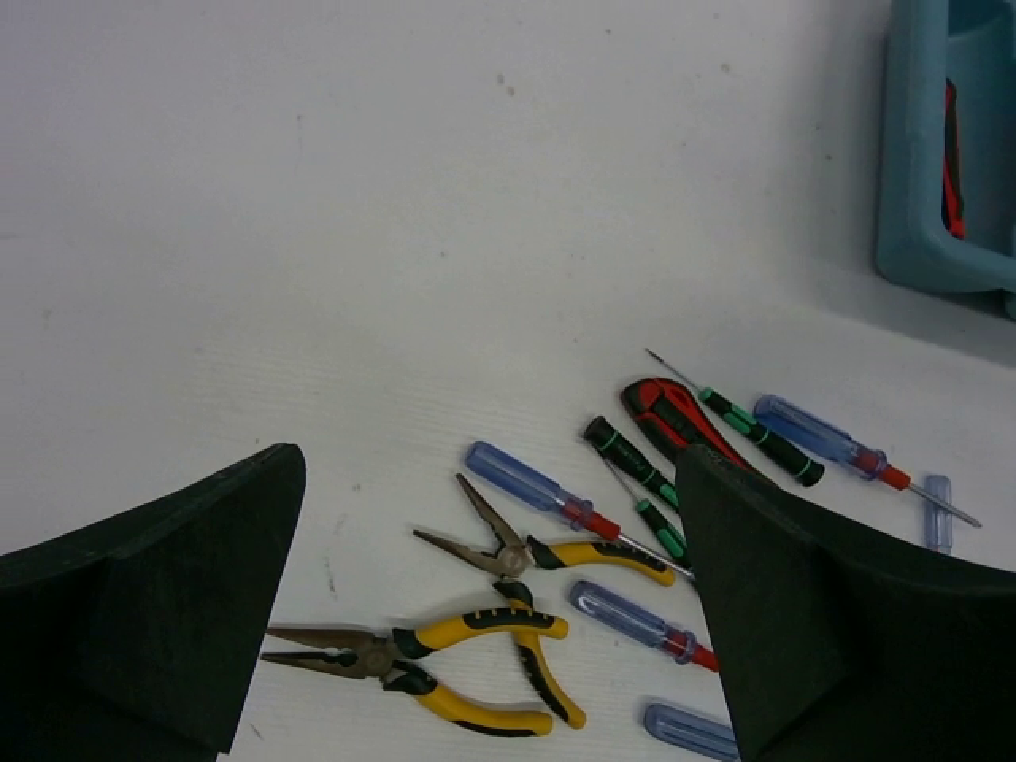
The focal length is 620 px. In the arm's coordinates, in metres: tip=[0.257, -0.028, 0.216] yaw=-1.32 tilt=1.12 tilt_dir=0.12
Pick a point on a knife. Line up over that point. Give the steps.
Knife: pixel (677, 413)
Where the gripper would land: (408, 499)
Error right in the picture ≈ 0.167 m
Error up in the picture ≈ 0.053 m
Picture right, in the arm's axes = (cos(yaw), sin(yaw)) = (cos(-1.32), sin(-1.32)) = (0.248, -0.969)
Picture up, in the arm's axes = (-sin(yaw), cos(yaw)) = (0.969, 0.248)
Move = error right × picture right + error up × picture up = 0.167 × (0.248, -0.969) + 0.053 × (0.969, 0.248) = (0.093, -0.149) m
Goal = tip + move = (0.257, -0.028) + (0.093, -0.149) = (0.350, -0.177) m
Length of the move = √(0.093² + (-0.149)²) = 0.176 m
Lined up already (within 0.02 m)? 0.176 ≥ 0.02, so no
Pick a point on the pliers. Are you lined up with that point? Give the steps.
Pliers: pixel (445, 632)
Where the gripper would land: (408, 499)
Error right in the picture ≈ 0.020 m
Error up in the picture ≈ -0.071 m
Picture right, in the arm's axes = (cos(yaw), sin(yaw)) = (cos(-1.32), sin(-1.32)) = (0.248, -0.969)
Picture up, in the arm's axes = (-sin(yaw), cos(yaw)) = (0.969, 0.248)
Move = error right × picture right + error up × picture up = 0.020 × (0.248, -0.969) + (-0.071) × (0.969, 0.248) = (-0.064, -0.037) m
Goal = tip + move = (0.257, -0.028) + (-0.064, -0.037) = (0.193, -0.065) m
Length of the move = √((-0.064)² + (-0.037)²) = 0.074 m
Lined up (within 0.02 m)? 0.074 ≥ 0.02, so no
